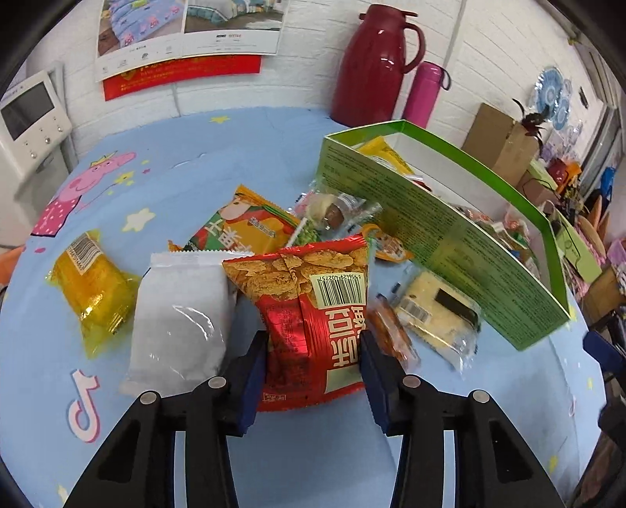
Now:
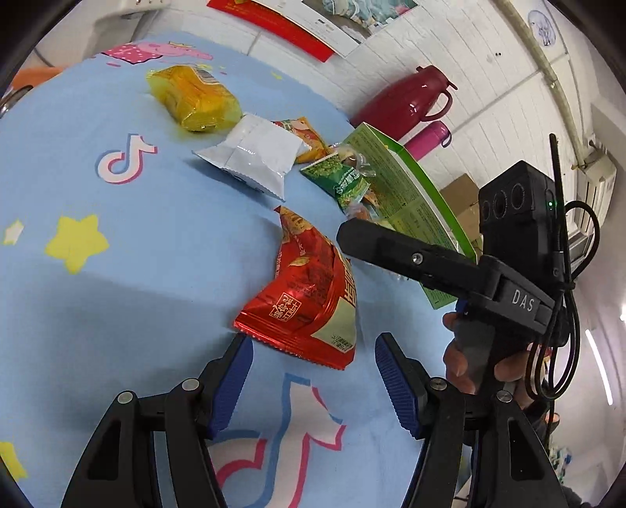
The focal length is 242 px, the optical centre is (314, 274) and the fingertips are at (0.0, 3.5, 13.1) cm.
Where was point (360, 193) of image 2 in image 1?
[370, 256]
